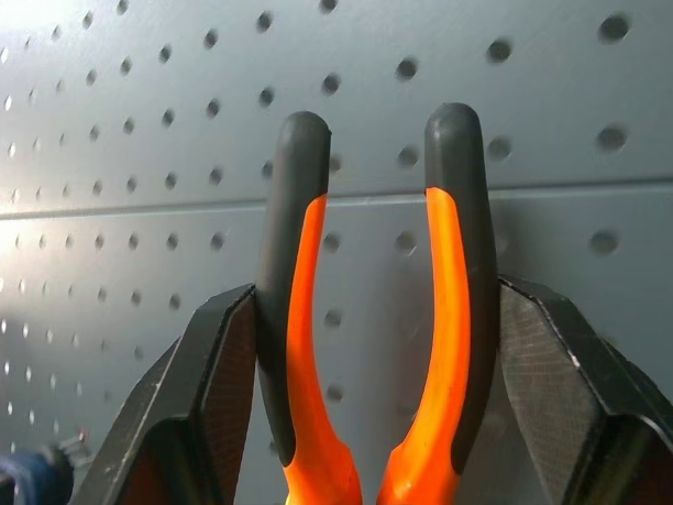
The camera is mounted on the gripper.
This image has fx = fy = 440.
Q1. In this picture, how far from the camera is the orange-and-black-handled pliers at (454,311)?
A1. 0.084 m.

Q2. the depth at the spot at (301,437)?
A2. It's about 0.085 m away.

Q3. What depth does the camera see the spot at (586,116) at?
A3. 0.110 m or so.

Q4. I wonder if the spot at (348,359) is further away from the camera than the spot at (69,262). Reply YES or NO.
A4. NO

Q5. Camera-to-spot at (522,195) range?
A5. It's 0.117 m away.

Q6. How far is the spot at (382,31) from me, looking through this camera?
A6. Maybe 0.133 m.

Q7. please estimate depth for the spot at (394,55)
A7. 0.131 m or so.

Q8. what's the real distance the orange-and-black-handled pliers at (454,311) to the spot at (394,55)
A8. approx 0.085 m

